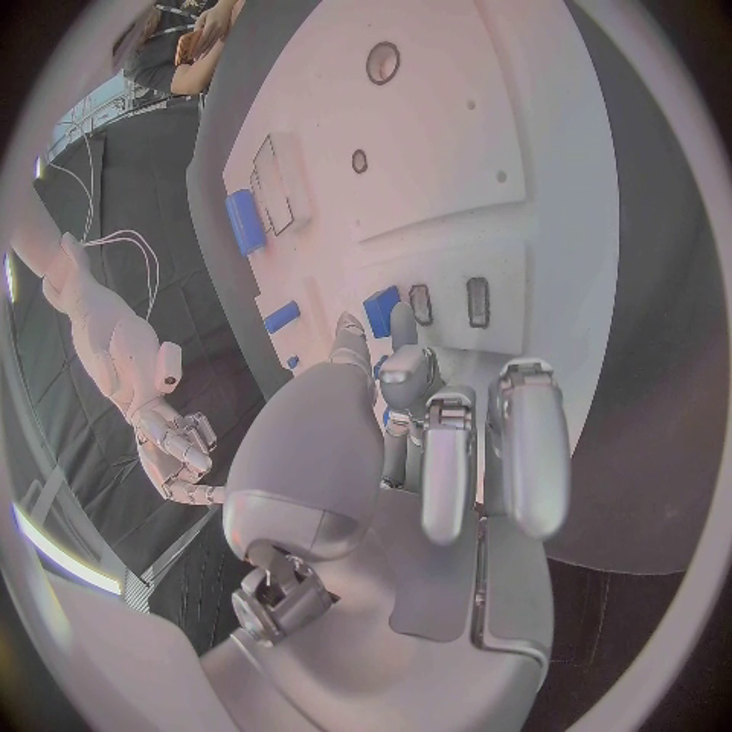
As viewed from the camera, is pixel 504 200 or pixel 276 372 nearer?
pixel 504 200

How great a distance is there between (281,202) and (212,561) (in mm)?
1234

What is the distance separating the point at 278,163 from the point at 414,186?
0.379ft

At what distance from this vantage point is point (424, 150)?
0.082 metres

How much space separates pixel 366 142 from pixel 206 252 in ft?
1.845

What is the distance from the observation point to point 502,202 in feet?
0.238

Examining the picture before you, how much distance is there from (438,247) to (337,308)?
11.1 centimetres

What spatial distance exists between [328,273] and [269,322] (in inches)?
2.93

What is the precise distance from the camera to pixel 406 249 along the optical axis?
0.405ft

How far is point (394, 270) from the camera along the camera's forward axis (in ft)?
0.427

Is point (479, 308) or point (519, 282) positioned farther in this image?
point (479, 308)

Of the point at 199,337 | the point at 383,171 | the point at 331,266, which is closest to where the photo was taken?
the point at 383,171

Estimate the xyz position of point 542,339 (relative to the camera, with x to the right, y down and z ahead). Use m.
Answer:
(0.098, -0.013, 0.093)

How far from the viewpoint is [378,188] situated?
10.7cm

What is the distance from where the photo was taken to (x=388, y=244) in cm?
13.0

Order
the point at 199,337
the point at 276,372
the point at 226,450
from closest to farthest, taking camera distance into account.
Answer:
the point at 276,372, the point at 199,337, the point at 226,450

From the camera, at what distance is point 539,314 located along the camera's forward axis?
8.9cm

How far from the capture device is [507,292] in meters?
0.091

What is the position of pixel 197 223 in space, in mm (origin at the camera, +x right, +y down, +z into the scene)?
(-453, -306, 387)

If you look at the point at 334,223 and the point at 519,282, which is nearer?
the point at 519,282

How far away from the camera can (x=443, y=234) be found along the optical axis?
4.12 inches

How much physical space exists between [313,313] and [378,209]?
0.383 ft

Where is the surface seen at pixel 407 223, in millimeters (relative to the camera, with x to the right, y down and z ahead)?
(22, -67, 108)
